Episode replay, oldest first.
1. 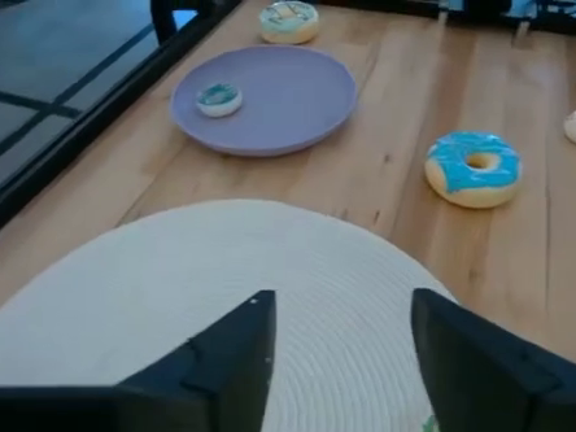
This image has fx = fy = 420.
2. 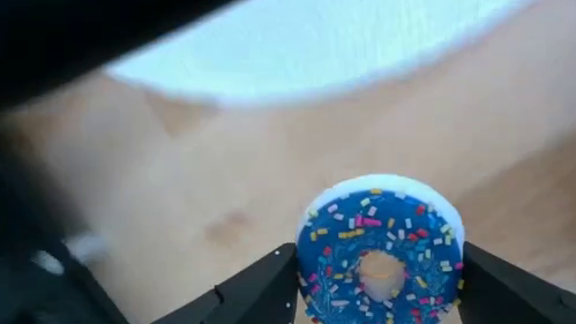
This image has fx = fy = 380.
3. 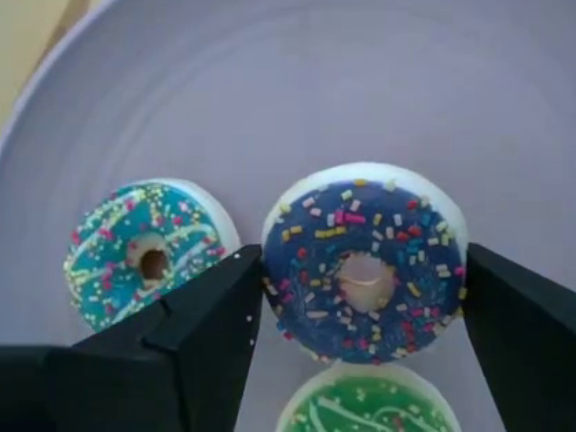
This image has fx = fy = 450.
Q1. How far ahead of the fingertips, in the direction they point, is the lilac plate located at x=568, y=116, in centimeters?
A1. 0.8

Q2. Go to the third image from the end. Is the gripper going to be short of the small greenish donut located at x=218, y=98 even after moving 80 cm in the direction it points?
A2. nope

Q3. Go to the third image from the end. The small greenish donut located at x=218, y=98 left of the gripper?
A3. yep

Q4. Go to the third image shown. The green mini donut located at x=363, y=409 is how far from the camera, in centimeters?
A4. 9.1

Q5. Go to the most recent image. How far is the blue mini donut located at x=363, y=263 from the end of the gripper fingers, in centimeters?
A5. 1.5

